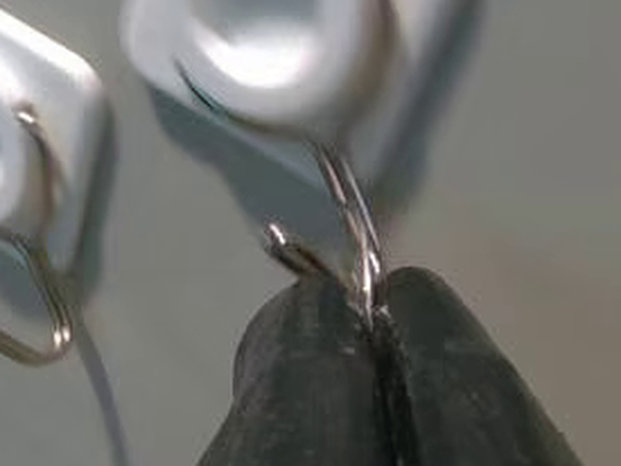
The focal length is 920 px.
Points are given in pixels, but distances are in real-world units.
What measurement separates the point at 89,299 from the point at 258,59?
6.3 cm

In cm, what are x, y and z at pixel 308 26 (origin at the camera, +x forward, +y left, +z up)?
(10.6, 0.0, 2.4)

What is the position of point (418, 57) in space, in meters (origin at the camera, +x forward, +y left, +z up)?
(0.104, -0.012, 0.020)

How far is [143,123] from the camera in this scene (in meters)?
0.13

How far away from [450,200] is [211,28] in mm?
36

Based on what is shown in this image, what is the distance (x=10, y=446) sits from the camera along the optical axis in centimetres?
18.0

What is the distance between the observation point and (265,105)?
0.11 meters

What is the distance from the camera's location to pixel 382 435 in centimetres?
7.0

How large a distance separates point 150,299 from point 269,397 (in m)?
0.08

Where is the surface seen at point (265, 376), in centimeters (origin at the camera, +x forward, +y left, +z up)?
(7.4, 0.4, -1.2)

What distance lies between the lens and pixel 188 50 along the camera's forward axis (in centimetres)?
11.1

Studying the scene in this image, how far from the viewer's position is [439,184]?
0.11 meters

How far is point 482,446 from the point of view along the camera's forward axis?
2.58 inches

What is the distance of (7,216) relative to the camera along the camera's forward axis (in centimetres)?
14.3

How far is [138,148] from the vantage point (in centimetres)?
13.5

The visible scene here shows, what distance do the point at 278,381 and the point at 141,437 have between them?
0.10 m

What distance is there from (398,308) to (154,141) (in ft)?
0.20

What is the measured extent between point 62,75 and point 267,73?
0.129 feet
